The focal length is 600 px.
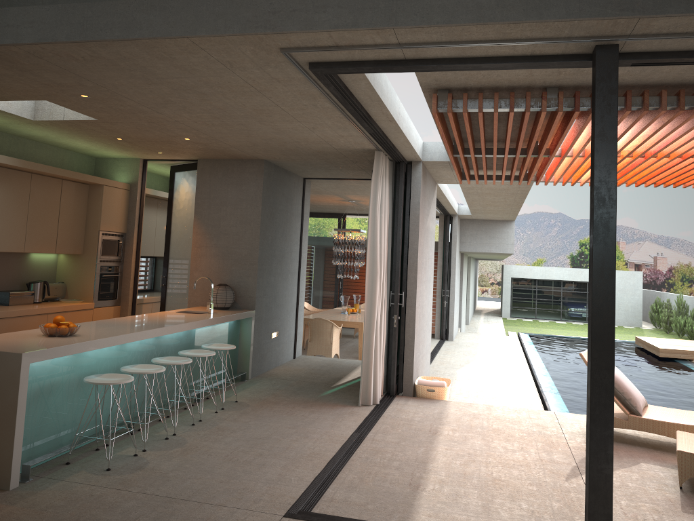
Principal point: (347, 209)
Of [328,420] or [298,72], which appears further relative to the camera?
[328,420]

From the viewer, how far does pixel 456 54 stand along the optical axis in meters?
3.74

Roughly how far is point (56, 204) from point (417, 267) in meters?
4.62

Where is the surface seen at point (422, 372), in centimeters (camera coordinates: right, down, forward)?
(107, 231, 851)

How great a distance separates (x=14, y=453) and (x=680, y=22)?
4.82 m

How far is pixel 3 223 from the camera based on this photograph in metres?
6.73

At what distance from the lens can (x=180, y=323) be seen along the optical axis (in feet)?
20.3

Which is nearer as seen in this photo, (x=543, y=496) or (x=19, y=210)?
(x=543, y=496)

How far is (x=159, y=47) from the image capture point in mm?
3891

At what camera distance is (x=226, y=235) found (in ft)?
27.1

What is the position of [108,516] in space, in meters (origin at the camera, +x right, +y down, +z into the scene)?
(-1.46, 1.88, 3.68)

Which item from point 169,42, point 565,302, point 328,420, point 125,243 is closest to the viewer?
point 169,42

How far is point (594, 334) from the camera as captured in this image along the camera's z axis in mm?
3327

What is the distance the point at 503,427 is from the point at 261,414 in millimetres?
2520

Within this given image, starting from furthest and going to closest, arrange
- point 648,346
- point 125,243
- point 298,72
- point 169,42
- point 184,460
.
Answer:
point 648,346 > point 125,243 > point 184,460 > point 298,72 > point 169,42

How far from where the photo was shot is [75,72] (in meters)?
4.55

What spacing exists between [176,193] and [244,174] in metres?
1.43

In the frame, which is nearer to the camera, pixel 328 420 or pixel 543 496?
pixel 543 496

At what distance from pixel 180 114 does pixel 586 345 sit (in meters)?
13.7

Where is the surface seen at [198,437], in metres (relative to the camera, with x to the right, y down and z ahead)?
(-1.32, 2.02, 5.32)

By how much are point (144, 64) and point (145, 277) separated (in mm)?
6939

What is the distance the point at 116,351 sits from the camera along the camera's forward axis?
17.6 feet

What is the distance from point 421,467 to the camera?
16.1 ft
